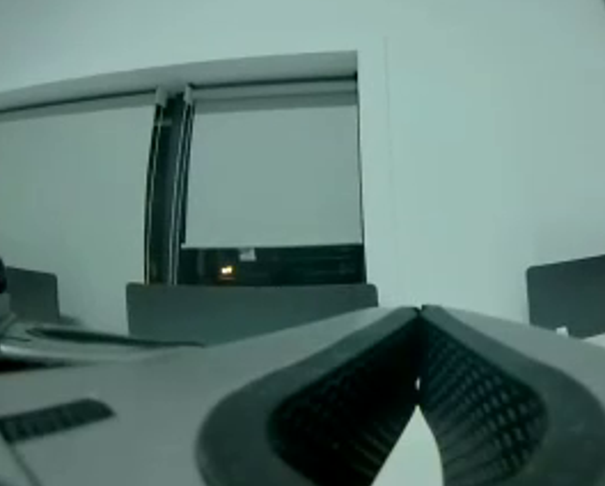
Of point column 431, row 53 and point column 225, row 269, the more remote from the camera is point column 225, row 269.
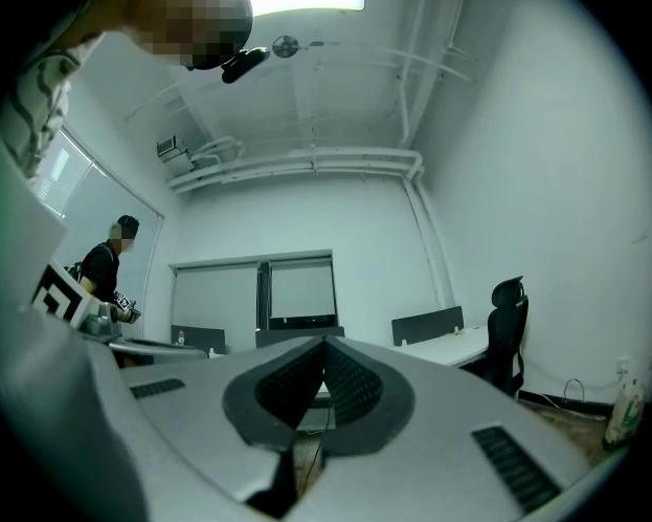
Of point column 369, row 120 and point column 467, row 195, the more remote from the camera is point column 369, row 120.
